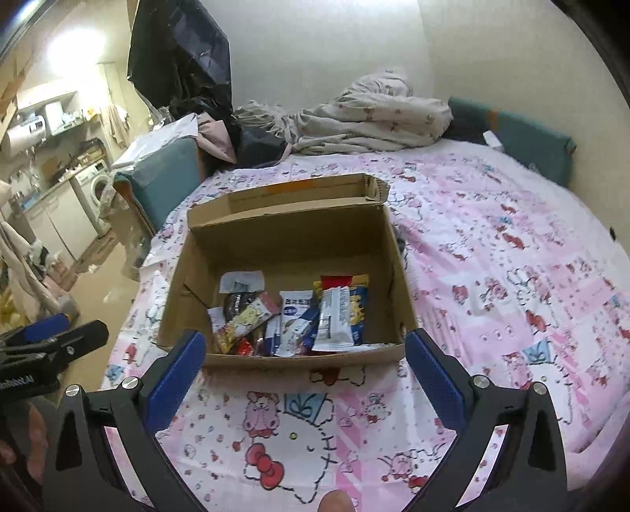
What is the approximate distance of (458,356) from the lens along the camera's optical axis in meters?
0.24

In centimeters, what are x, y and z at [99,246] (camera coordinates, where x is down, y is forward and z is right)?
(-16.2, 185.1, -215.2)

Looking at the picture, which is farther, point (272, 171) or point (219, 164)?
point (219, 164)

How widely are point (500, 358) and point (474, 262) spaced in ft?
0.59

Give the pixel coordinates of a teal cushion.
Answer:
(519,138)

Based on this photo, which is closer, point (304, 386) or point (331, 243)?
point (304, 386)

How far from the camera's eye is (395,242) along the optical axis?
26.0 cm

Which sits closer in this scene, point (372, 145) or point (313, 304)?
point (313, 304)

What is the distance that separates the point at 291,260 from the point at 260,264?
0.172ft

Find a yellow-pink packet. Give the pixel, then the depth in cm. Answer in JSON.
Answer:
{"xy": [245, 319], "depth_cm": 30.8}

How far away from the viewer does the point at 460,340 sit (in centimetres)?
25.5

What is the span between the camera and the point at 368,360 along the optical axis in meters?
0.24

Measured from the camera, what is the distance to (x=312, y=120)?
0.99m

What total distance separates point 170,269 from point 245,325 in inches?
11.25

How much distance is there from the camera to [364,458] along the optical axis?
0.18 meters

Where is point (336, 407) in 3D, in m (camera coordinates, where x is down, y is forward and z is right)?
(0.166, 0.242, 0.035)

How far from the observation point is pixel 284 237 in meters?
0.34

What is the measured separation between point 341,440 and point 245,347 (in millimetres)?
162

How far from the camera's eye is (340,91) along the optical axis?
1353 millimetres
